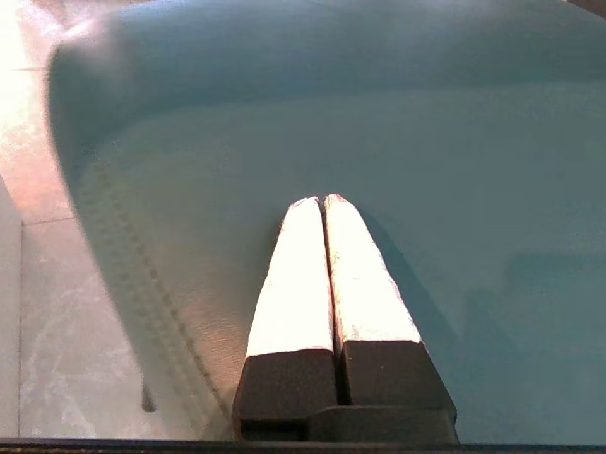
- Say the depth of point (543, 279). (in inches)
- 7 inches
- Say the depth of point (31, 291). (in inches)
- 28 inches
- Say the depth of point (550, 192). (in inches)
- 8 inches
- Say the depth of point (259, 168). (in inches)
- 7 inches
